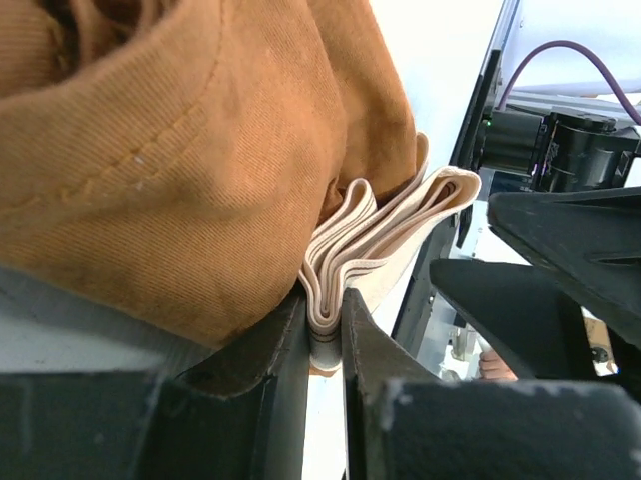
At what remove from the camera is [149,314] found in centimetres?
8.5

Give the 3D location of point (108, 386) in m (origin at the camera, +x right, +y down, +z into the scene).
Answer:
(-0.016, 0.011, 0.034)

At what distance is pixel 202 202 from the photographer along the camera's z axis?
0.263 feet

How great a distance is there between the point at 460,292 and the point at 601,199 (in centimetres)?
7.4

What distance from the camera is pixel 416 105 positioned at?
24.0 centimetres

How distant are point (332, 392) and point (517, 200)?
0.448 feet

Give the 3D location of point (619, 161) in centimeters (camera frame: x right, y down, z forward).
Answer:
(27.2, -7.1, 37.9)

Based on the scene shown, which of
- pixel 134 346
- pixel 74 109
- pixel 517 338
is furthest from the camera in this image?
pixel 517 338

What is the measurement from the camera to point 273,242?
0.339 feet

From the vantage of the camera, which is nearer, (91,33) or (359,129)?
(91,33)

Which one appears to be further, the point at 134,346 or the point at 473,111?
the point at 473,111

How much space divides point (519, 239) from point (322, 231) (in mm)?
68

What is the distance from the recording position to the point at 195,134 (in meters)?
0.072

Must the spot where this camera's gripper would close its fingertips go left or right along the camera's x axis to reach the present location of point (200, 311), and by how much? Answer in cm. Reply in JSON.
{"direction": "left", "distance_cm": 2.7}

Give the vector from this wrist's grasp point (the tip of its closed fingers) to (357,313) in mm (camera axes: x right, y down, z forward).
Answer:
(8, 0, -37)

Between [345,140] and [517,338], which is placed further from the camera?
[517,338]

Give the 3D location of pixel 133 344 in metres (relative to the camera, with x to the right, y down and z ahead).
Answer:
(-0.039, 0.022, 0.091)

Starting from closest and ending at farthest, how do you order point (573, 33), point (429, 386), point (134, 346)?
point (429, 386), point (134, 346), point (573, 33)

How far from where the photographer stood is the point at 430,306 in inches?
18.65

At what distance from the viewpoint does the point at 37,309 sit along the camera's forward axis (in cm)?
7.1

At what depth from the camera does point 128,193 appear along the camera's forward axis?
0.222ft

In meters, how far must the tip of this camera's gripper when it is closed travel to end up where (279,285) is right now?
0.038

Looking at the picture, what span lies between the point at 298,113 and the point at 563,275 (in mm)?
101

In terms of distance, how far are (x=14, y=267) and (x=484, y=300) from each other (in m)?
0.183

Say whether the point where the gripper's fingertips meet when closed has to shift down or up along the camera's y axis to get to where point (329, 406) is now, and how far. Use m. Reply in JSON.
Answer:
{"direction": "down", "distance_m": 0.069}

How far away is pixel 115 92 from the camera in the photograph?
0.193 ft
